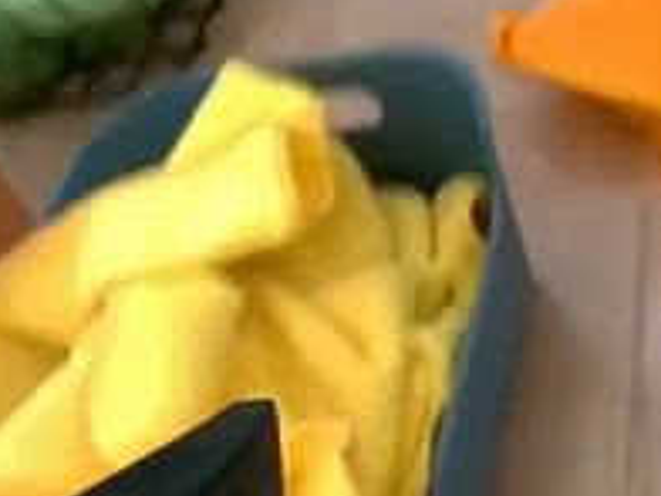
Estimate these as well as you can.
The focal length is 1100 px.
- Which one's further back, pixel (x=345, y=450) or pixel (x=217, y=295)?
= pixel (x=217, y=295)
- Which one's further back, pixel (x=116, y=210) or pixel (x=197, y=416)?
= pixel (x=116, y=210)
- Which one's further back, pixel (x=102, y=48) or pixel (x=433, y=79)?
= pixel (x=102, y=48)
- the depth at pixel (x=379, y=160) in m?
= 0.350
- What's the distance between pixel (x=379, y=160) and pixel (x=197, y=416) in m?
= 0.118
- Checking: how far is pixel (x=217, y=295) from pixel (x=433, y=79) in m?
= 0.088
